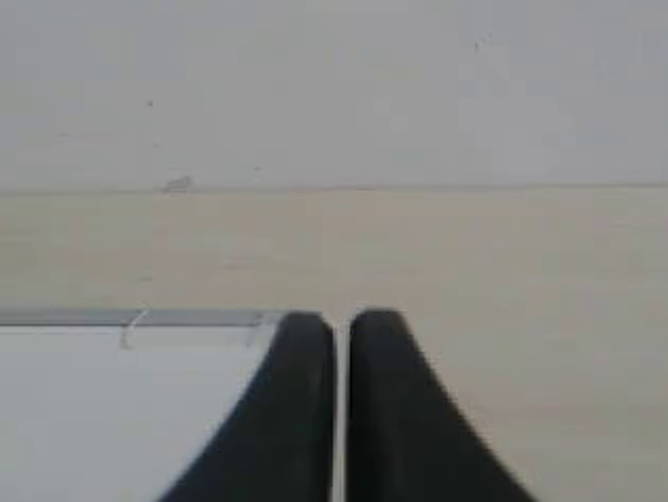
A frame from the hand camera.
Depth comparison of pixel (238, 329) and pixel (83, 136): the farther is pixel (83, 136).
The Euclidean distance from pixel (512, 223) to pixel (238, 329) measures 0.193 meters.
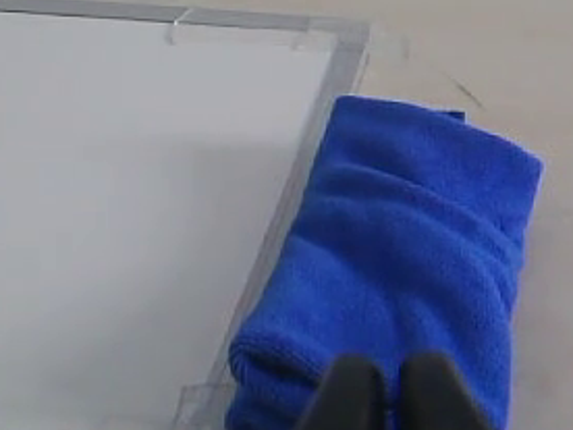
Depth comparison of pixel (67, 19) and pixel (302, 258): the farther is pixel (67, 19).
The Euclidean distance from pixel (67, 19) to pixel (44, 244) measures 0.189 meters.
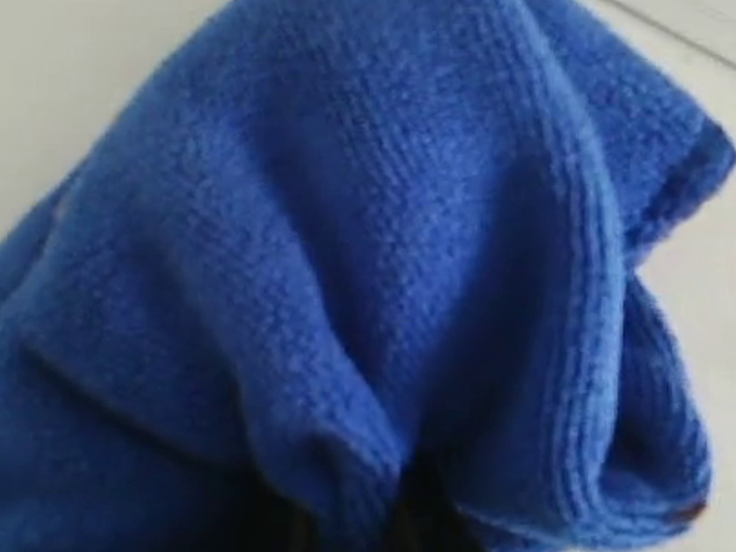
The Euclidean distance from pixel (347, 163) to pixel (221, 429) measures 0.034 meters.
